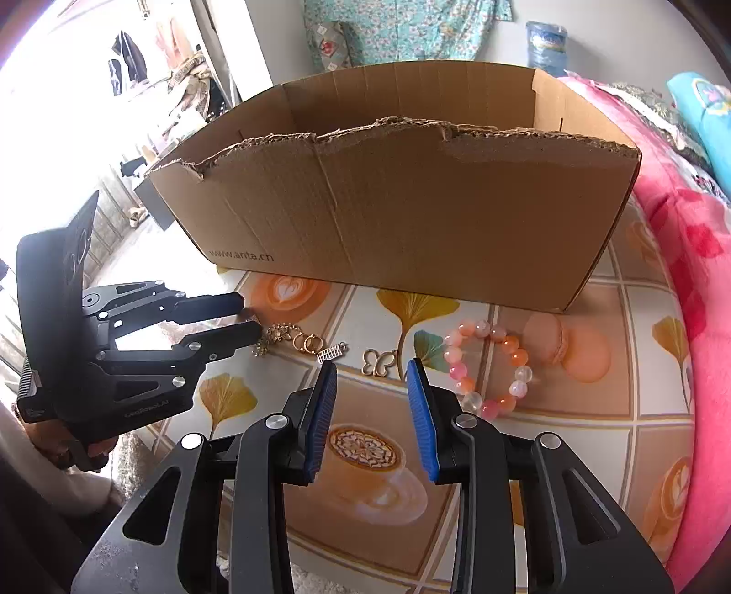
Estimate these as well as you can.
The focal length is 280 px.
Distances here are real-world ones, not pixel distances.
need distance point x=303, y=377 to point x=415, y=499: 9.5 centimeters.
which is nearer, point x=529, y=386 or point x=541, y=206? Point x=541, y=206.
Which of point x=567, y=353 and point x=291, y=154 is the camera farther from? Point x=567, y=353.
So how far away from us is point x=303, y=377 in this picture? 16.0 centimeters.
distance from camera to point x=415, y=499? 11.0 centimeters.
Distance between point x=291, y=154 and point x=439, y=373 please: 13.4 centimeters.
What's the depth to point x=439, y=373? 14.8 centimeters.
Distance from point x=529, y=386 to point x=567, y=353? 3.3 centimeters.
